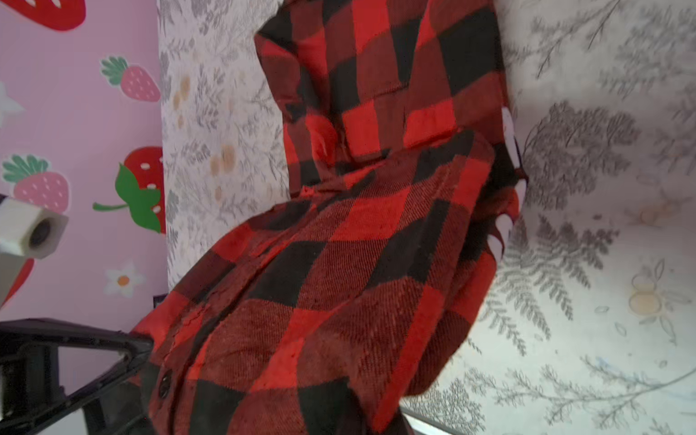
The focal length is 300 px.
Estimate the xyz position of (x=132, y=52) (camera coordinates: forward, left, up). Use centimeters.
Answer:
(63.5, 40.9, 29.4)

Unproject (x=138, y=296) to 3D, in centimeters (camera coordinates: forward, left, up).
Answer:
(63.6, 41.0, -14.7)

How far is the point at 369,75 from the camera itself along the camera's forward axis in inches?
9.86

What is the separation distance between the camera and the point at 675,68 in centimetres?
14.1

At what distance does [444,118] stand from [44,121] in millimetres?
668

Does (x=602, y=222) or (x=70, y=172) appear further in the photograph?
(x=70, y=172)

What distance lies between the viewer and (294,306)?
0.139 m

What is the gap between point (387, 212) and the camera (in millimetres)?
161

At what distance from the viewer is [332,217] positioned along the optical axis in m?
0.186

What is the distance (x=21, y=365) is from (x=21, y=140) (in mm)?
524

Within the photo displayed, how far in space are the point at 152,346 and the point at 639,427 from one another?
0.335m

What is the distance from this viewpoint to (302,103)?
0.953 ft

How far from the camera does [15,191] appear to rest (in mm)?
529

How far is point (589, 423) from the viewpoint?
6.45 inches

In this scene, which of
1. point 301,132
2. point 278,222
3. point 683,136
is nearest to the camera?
point 683,136

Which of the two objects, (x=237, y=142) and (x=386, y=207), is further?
(x=237, y=142)

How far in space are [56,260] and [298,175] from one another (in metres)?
0.518

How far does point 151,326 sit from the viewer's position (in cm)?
27.0

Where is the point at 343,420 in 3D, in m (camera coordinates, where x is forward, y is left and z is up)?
(0.076, 0.001, -0.048)

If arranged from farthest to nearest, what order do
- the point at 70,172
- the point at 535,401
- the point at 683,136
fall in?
the point at 70,172 → the point at 535,401 → the point at 683,136

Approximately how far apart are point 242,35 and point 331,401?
0.445 m

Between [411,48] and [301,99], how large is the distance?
0.110 meters

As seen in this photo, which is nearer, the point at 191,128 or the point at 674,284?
the point at 674,284
